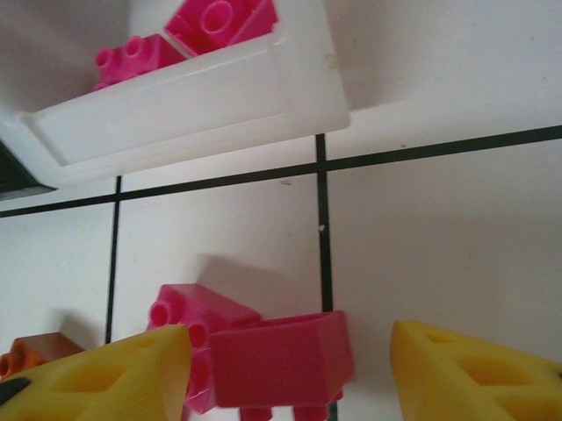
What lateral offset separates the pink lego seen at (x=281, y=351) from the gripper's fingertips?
Left by 2 millimeters.
